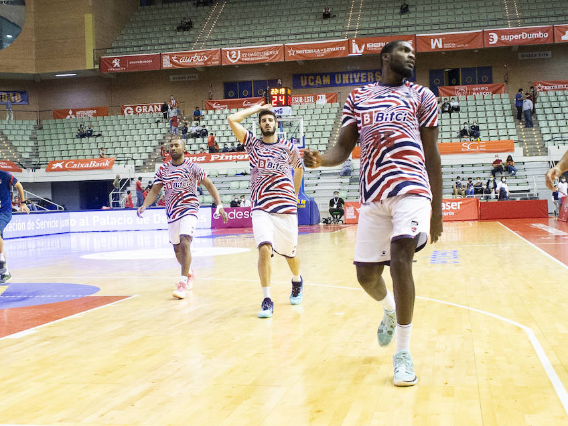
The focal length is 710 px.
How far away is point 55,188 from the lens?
36.6 m

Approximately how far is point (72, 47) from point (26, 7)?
3236 mm

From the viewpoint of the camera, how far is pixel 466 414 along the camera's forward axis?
3485 mm

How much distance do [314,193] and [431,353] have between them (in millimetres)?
24768

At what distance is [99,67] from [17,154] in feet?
19.6

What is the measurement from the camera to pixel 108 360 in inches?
195

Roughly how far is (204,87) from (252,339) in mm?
33134

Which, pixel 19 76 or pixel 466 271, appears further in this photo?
pixel 19 76

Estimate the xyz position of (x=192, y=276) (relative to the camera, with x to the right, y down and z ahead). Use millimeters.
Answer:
(-1126, 788, 8657)

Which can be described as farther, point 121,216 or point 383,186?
point 121,216

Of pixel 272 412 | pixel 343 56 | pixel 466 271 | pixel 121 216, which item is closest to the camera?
pixel 272 412

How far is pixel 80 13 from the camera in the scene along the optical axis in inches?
1396

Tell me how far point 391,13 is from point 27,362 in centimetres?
3318

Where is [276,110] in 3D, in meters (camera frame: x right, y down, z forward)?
(-0.21, -2.71, 18.65)

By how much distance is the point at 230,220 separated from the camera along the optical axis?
2551 centimetres

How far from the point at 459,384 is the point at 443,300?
3318 mm

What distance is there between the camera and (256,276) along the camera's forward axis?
33.6ft

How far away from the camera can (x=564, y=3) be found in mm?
33938

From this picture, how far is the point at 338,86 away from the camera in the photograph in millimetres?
36045

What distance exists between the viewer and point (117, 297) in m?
8.29

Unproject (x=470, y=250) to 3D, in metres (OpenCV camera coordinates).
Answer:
(3.45, 0.70, 13.14)

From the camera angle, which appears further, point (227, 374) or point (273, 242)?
point (273, 242)

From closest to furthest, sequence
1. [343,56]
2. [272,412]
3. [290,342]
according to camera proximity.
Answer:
[272,412]
[290,342]
[343,56]
